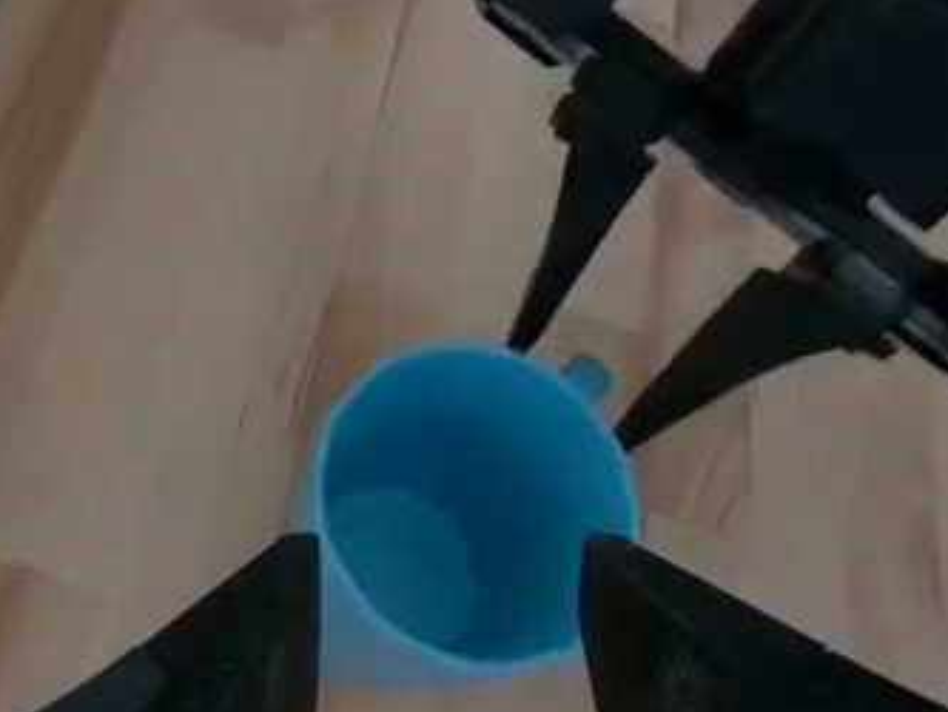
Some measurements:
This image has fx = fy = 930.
Would the hand remain short of the blue mug at <468, 474> following a 0.4 m forward move along its axis?

No

gripper axis vs the blue mug at <468, 474>: inside 0.04 m?

No

